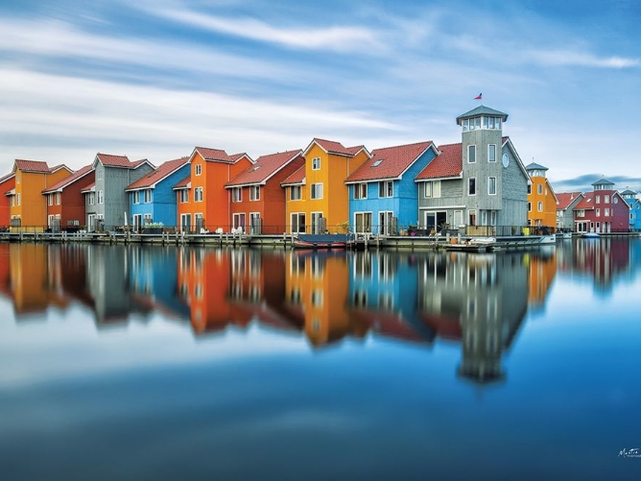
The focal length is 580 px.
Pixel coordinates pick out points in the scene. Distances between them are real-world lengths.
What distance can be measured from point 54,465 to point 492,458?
4131 mm

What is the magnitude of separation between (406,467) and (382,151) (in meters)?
49.2

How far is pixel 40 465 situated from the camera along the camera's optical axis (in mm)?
5417

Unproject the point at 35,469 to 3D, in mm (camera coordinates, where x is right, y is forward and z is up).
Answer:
(-2609, 5320, -2096)

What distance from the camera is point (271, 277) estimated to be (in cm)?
2241

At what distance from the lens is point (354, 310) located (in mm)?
14077

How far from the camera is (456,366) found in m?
8.87

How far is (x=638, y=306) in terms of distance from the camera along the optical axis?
15697 mm

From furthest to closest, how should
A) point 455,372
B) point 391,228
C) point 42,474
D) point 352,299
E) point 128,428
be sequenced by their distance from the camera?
point 391,228 → point 352,299 → point 455,372 → point 128,428 → point 42,474

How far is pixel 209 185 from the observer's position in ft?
191

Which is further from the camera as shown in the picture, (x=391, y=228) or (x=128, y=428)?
(x=391, y=228)

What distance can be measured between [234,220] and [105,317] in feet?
151

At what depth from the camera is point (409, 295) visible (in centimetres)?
1697

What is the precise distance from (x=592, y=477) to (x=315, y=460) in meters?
2.52

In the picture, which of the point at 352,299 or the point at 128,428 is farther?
the point at 352,299

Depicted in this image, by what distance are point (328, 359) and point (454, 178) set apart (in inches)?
1516

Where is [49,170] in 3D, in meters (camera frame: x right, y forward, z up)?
(-36.18, 77.68, 9.35)

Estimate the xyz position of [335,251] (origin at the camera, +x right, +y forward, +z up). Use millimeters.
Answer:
(1112, 43209, -788)

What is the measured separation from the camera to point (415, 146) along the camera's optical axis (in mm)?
50407

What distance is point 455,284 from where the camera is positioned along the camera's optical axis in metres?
19.7

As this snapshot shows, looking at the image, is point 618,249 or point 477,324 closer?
point 477,324

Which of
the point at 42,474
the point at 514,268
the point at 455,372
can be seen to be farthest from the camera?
the point at 514,268

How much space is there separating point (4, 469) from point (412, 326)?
27.2ft
